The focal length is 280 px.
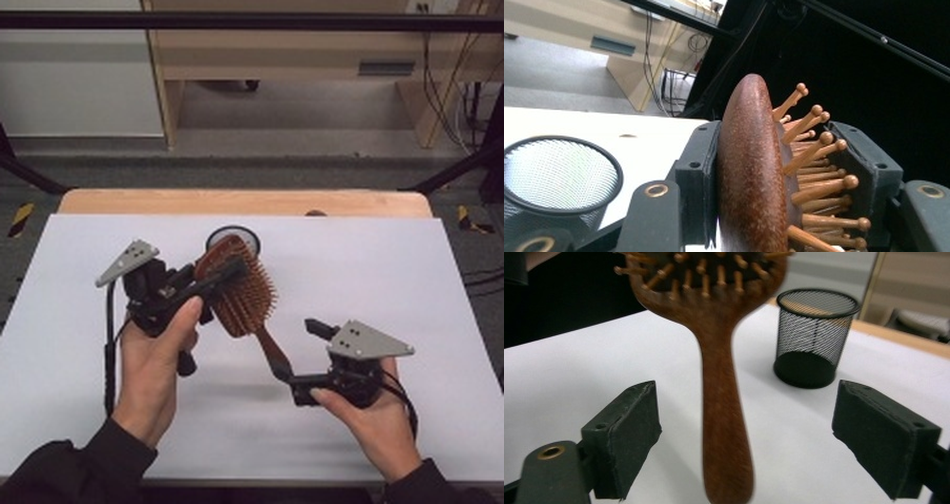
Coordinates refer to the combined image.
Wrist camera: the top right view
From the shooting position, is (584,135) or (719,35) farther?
(719,35)

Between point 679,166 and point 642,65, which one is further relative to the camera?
point 642,65

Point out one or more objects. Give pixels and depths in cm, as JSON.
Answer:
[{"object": "hairbrush", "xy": [749, 186], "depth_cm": 7.1}]

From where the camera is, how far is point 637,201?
0.069 m

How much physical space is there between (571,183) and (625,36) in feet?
4.451

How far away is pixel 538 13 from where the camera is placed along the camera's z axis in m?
1.204

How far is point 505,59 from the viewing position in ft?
5.183

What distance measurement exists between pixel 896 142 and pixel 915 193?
119.5 centimetres

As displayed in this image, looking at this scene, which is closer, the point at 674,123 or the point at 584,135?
the point at 584,135

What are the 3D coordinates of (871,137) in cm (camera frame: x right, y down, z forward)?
(62.2, 4.9, 115.1)

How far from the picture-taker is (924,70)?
988mm

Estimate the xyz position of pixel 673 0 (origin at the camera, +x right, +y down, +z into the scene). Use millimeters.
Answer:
(-272, -641, 1440)

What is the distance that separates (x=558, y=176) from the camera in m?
0.251

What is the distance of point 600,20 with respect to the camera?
134.3 centimetres

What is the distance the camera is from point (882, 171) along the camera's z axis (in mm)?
75

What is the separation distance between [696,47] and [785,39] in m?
0.562

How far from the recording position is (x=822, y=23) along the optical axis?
131.3 cm

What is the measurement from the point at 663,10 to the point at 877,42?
2.845ft
